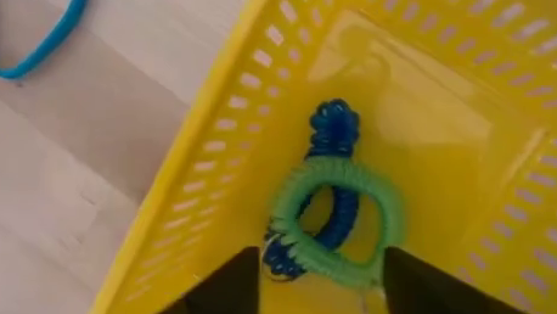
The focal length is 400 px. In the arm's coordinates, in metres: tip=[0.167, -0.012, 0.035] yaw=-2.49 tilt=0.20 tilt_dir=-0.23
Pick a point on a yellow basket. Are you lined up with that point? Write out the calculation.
Yellow basket: pixel (505, 77)
Spot straight below the gripper: (331, 226)
Error right in the image ≈ 0.056 m
Error up in the image ≈ 0.053 m
Image right, in the arm's axes = (cos(yaw), sin(yaw)) = (cos(-2.49), sin(-2.49)) = (-0.795, -0.606)
Image up, in the arm's axes = (-sin(yaw), cos(yaw)) = (0.606, -0.795)
Move = error right * image right + error up * image up = 0.056 * (-0.795, -0.606) + 0.053 * (0.606, -0.795) = (-0.012, -0.076) m
New position = tip + move = (0.167, -0.012) + (-0.012, -0.076) = (0.155, -0.088) m
Distance to move = sqrt((-0.012)^2 + (-0.076)^2) = 0.077 m
Lined up (within 0.02 m)? 0.077 >= 0.02, so no
